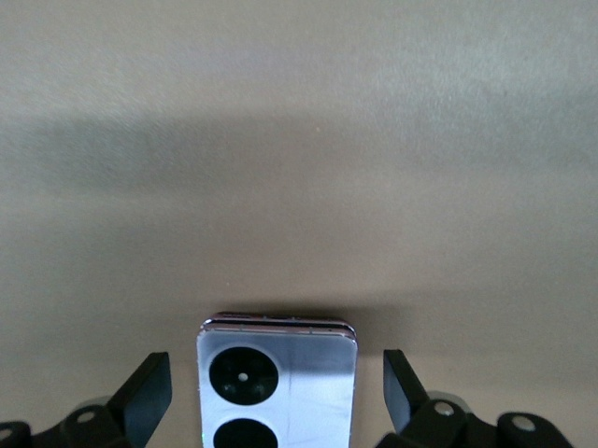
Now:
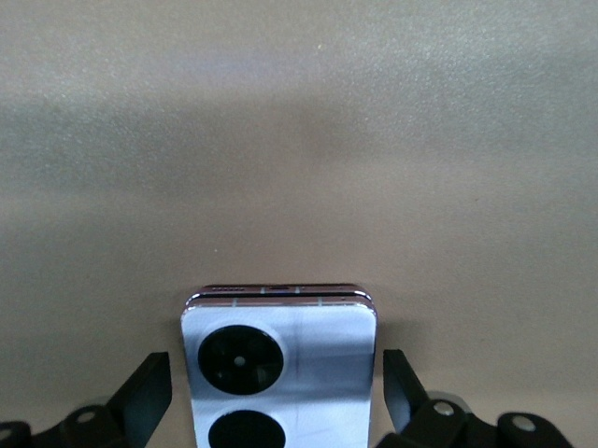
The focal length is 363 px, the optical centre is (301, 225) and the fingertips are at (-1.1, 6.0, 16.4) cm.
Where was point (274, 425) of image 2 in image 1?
[269, 433]
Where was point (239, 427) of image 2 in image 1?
[240, 433]
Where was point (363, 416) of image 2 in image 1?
[344, 430]
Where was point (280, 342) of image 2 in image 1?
[277, 363]
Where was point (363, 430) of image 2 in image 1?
[344, 442]
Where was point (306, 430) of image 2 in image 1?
[296, 439]
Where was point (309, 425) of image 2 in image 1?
[298, 434]
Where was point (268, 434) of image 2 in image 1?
[263, 441]
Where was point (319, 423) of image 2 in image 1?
[306, 433]
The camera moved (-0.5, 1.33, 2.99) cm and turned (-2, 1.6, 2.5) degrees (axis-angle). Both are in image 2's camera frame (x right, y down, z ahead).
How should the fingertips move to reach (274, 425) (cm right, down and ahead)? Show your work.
In image 1: (269, 433)
Lens distortion: small
Corrected for the turn = (269, 433) rotated by (2, -1.6, -2.5) degrees = (268, 418)
Disparity in y = 418 - 425 = -7 px, too small to triangulate
Estimated depth ≈ 14.4 cm
Right of the camera = (x - centre x) × depth / focal length = (274 - 301) × 14.4 / 363 = -1.1 cm
Down from the camera = (y - centre y) × depth / focal length = (425 - 225) × 14.4 / 363 = 7.9 cm
From the fingertips = (right, down, depth) - fingertips = (-1.1, 7.9, 14.4) - (-1.1, 6.0, 16.4) = (0.0, 1.9, -2.0) cm
Would the fingertips close on that exact spot? maybe
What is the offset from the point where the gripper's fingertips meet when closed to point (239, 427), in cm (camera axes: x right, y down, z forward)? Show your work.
In image 1: (240, 433)
Lens distortion: small
Corrected for the turn = (240, 433) rotated by (2, -1.6, -2.5) degrees = (240, 420)
Disparity in y = 420 - 427 = -7 px, too small to triangulate
Estimated depth ≈ 14.4 cm
Right of the camera = (x - centre x) × depth / focal length = (239 - 301) × 14.4 / 363 = -2.5 cm
Down from the camera = (y - centre y) × depth / focal length = (427 - 225) × 14.4 / 363 = 8.0 cm
From the fingertips = (right, down, depth) - fingertips = (-2.5, 8.0, 14.4) - (-1.1, 6.0, 16.4) = (-1.4, 2.0, -2.0) cm
Would the fingertips close on that exact spot? no
